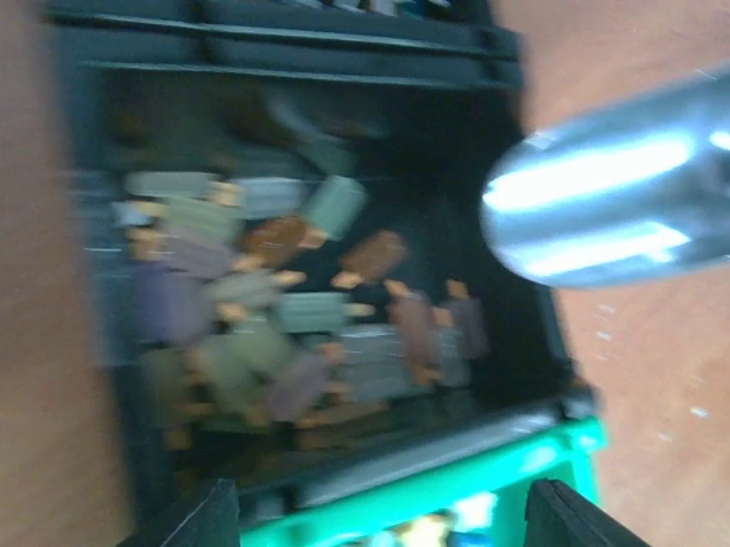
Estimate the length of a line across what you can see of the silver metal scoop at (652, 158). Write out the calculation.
Physical span: about 5.7 cm
Edges: (639, 97), (676, 272)
Span in the image = sqrt((676 - 639)^2 + (272 - 97)^2) = 179 px
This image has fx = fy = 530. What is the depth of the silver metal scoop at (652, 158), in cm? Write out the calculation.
Depth = focal length * physical span / span in the image = 530 * 5.7 / 179 = 16.9 cm
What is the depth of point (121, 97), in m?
0.13
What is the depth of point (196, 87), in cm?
13.4
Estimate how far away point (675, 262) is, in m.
0.17
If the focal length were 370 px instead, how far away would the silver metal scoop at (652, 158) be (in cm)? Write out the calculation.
Depth = focal length * physical span / span in the image = 370 * 5.7 / 179 = 11.8 cm
